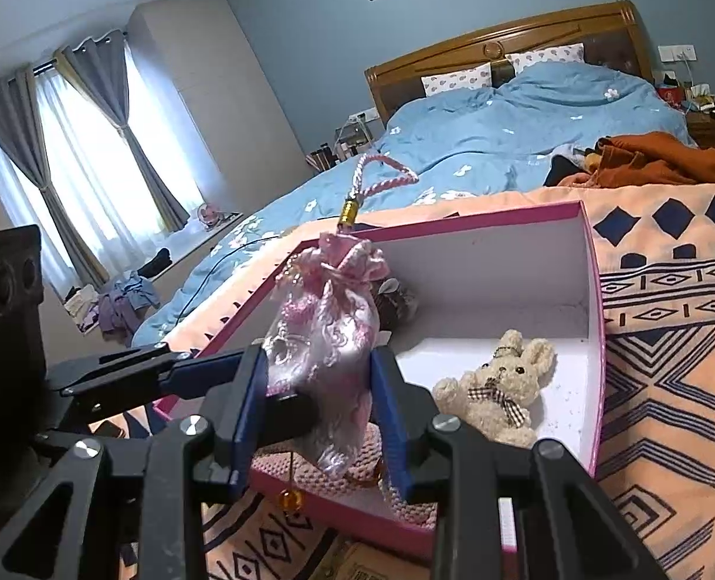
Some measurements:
Query: Give a pixel on a cream bunny, and its distance along the optical axis in mm.
Result: 501,390, 220 mm
